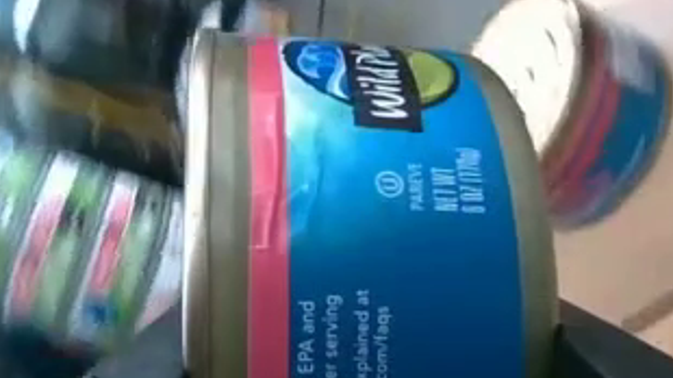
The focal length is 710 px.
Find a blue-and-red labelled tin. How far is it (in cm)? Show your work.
Location: (370, 270)
Edge pixels: (185, 299), (554, 299)
Size in the image = 554 - 185 = 369 px
Real size ≈ 4.4 cm
Distance from the camera = focal length · real size / size in the image = 710 · 4.4 / 369 = 8.5 cm
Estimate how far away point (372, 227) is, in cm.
8.1
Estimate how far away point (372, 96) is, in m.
0.091
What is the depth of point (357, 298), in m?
0.079
